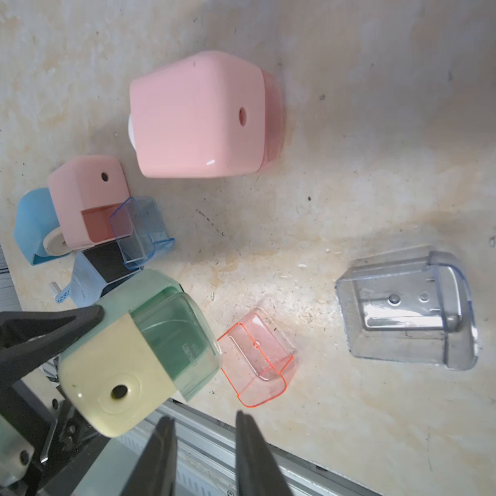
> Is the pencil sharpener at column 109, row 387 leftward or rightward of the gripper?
left
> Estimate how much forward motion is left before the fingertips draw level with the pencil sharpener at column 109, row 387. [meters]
0.040 meters
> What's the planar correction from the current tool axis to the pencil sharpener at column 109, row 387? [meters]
left 0.052 meters, then down 0.030 meters
